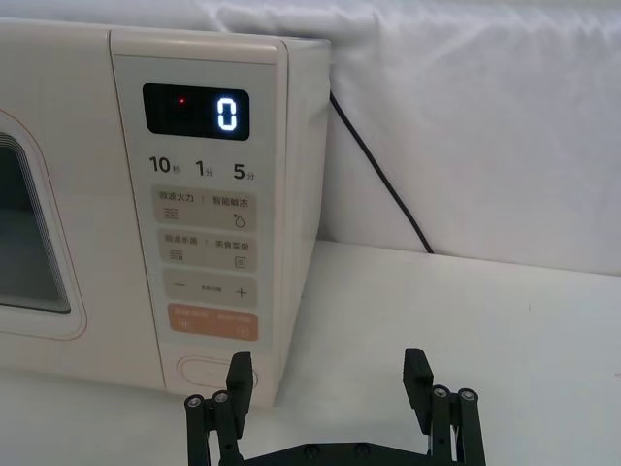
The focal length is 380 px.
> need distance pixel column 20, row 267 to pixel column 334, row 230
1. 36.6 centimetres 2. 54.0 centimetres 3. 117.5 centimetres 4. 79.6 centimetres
1
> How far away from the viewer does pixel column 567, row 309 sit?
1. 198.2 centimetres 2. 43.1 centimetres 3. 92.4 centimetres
2
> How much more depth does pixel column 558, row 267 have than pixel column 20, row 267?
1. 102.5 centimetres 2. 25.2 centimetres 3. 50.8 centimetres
2
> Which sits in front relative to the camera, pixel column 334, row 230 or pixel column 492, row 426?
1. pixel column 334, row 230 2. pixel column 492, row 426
2
